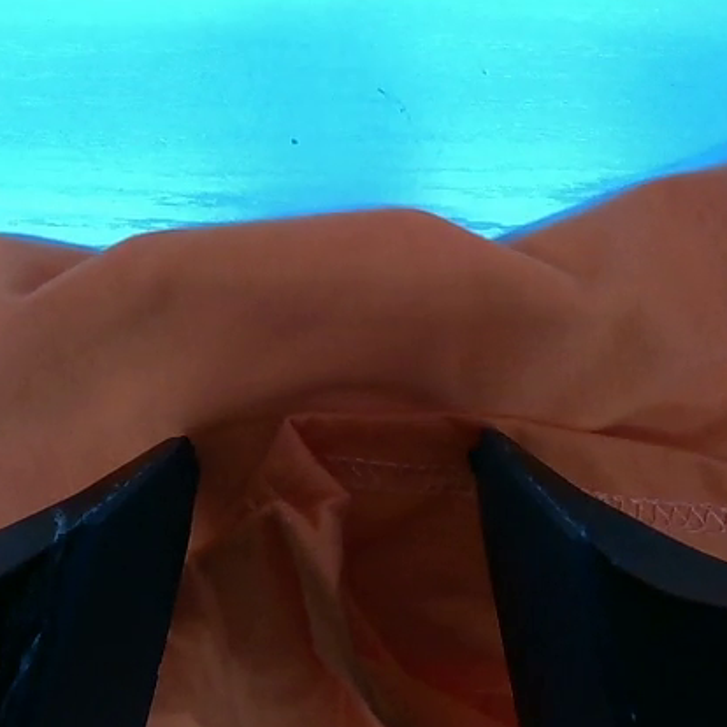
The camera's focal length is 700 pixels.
Q: is the orange cloth seen at (698, 345) on the gripper's right side
Format: JSON
A: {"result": true}
Q: How far off is the orange cloth seen at (698, 345) from whoever took this picture in inches? Roughly is fine. Format: JSON
A: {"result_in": 5}
